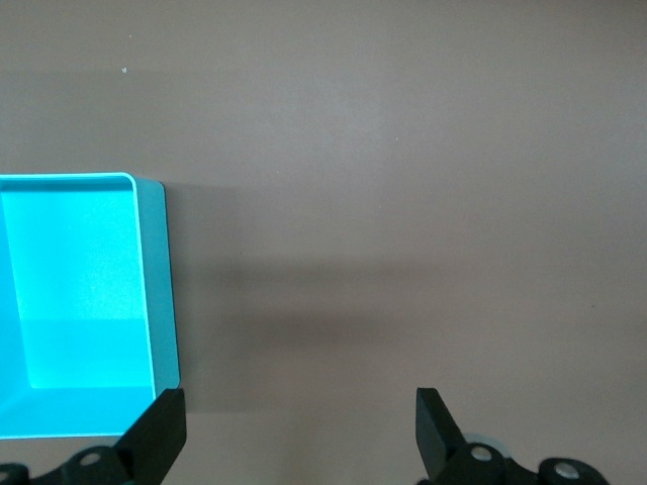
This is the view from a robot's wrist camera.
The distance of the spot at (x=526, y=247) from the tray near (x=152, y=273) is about 49.8cm.
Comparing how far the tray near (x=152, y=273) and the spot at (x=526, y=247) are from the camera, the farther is the spot at (x=526, y=247).
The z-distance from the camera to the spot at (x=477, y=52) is 50.6cm.
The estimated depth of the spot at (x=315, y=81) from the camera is 51.0cm.
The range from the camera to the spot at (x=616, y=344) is 57.5cm.
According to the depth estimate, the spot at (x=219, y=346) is 57.0cm from the camera.
